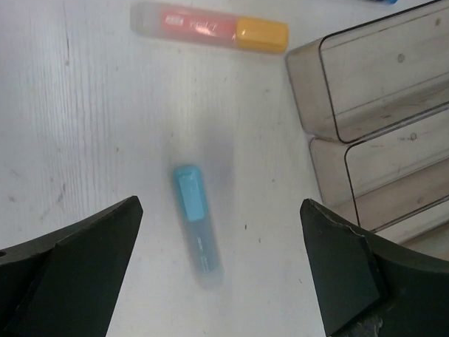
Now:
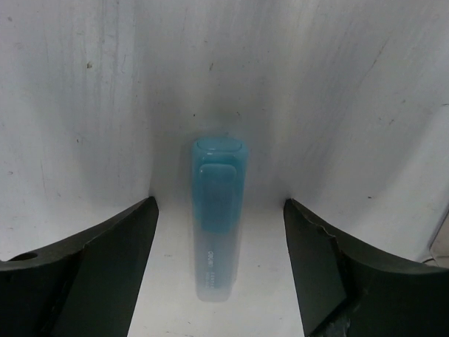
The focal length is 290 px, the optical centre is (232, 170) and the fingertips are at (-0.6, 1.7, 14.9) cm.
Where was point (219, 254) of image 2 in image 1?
[206, 238]
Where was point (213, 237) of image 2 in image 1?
[197, 224]
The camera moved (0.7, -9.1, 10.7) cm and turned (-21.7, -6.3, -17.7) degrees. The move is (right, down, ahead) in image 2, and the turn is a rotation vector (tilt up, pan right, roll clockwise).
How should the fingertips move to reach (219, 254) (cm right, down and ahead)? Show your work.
In image 1: (206, 238)
Lens distortion: small
Corrected for the turn = (206, 238) rotated by (21.7, 6.3, 17.7) degrees = (236, 122)
Disparity in y = 122 - 254 = -132 px
Pixels from centre = 122 - 170 = -48 px
Depth = (focal length · move down - pixels from centre · move ahead) / disparity = (290 · (-9.1) - (-48) · 10.7) / (-132) = (-2639 - (-513.6)) / (-132) = -2125.4 / (-132) = 16.1 cm
Right of the camera = (x - centre x) · depth / focal length = (219 - 232) · 16.1 / 290 = -0.7 cm
Down from the camera = (y - centre y) · depth / focal length = (254 - 170) · 16.1 / 290 = 4.7 cm
Offset = (right, down, depth) - fingertips = (-0.7, 4.7, 16.1) - (-0.6, 1.7, 14.9) = (-0.1, 3.0, 1.2) cm
Would closing now pinch that exact spot? no
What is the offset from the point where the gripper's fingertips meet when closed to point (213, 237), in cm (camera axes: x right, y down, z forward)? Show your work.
In image 1: (197, 224)
Lens distortion: small
Corrected for the turn = (197, 224) rotated by (21.7, 6.3, 17.7) degrees = (231, 106)
Disparity in y = 106 - 237 = -131 px
Pixels from centre = 106 - 170 = -64 px
Depth = (focal length · move down - pixels from centre · move ahead) / disparity = (290 · (-9.1) - (-64) · 10.7) / (-131) = (-2639 - (-684.8)) / (-131) = -1954.2 / (-131) = 14.9 cm
Right of the camera = (x - centre x) · depth / focal length = (213 - 232) · 14.9 / 290 = -1.0 cm
Down from the camera = (y - centre y) · depth / focal length = (237 - 170) · 14.9 / 290 = 3.4 cm
Offset = (right, down, depth) - fingertips = (-1.0, 3.4, 14.9) - (-0.6, 1.7, 14.9) = (-0.4, 1.7, 0.0) cm
Would closing now pinch that exact spot? maybe
